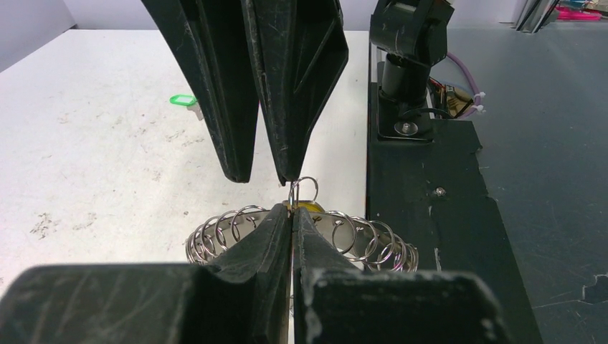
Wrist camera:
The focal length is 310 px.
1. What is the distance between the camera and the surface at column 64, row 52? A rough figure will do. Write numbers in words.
Sixty-four centimetres.
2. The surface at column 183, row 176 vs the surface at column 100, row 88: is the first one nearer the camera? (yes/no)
Yes.
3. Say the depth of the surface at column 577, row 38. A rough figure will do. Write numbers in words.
Fifty-seven centimetres.
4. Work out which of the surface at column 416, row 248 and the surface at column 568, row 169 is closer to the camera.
The surface at column 416, row 248.
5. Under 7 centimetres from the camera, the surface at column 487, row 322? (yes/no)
Yes.
